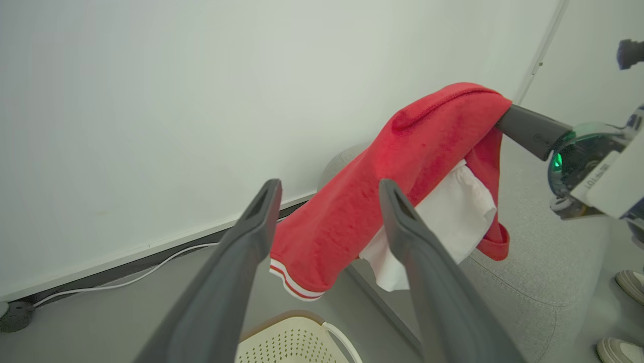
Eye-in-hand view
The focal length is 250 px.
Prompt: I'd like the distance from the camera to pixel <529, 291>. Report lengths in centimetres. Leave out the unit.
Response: 31.5

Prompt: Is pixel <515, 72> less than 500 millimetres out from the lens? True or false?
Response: false

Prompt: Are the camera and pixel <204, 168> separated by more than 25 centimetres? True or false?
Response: true

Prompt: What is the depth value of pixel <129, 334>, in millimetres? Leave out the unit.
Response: 457

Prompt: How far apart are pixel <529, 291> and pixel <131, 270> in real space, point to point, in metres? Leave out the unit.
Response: 0.760

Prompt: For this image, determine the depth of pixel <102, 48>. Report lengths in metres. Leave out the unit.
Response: 0.349

